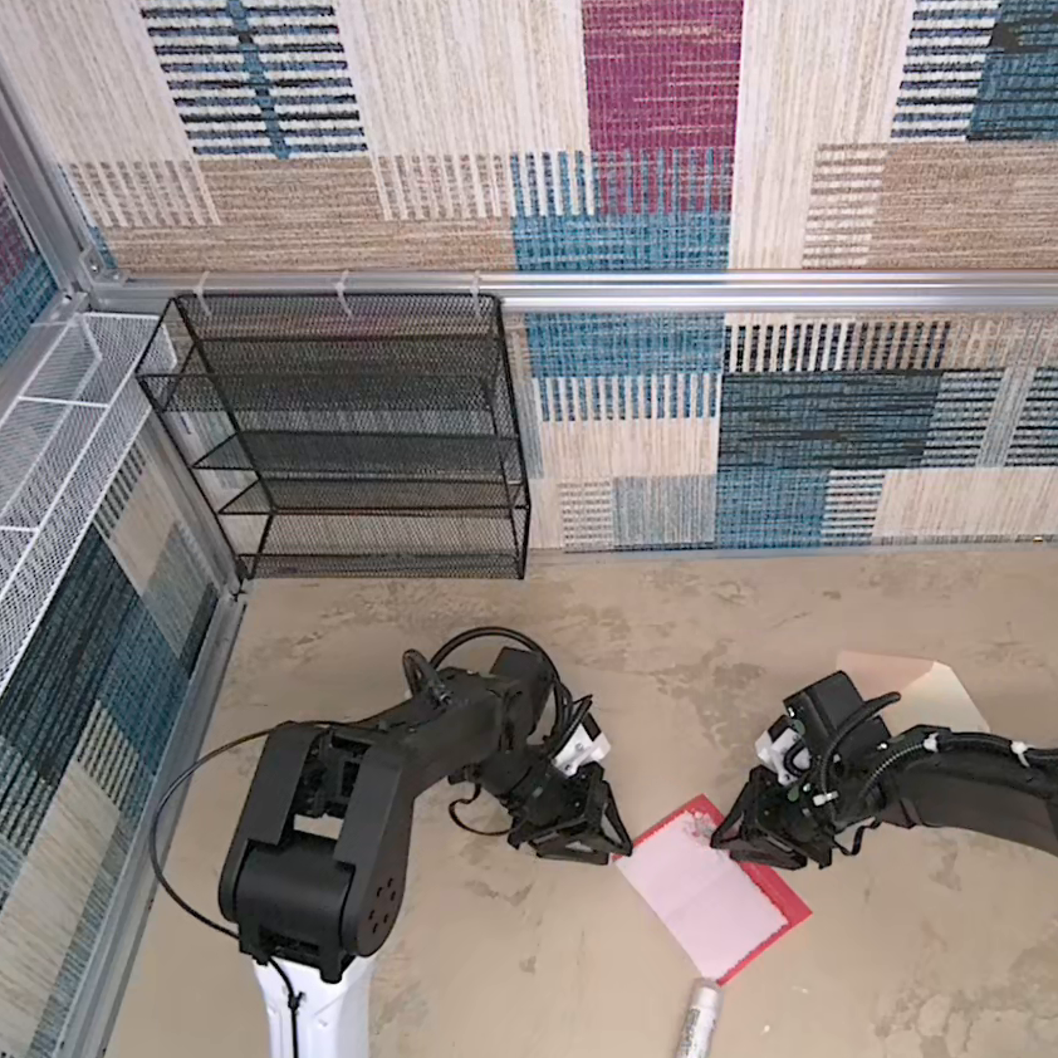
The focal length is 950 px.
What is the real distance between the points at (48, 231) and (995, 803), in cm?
96.2
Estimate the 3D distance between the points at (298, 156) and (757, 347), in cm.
48.5
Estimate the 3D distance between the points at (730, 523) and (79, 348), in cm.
73.9
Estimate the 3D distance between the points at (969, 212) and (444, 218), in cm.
50.7
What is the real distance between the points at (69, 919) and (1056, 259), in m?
1.176
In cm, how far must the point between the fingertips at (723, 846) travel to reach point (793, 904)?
8.8
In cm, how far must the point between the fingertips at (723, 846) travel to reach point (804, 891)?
9.0
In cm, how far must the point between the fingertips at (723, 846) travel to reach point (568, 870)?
15.6
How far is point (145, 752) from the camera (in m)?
1.071
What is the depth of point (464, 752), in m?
0.719
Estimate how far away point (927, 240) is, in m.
0.949
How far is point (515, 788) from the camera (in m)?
0.852
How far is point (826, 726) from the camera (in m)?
0.816
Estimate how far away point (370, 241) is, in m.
0.930
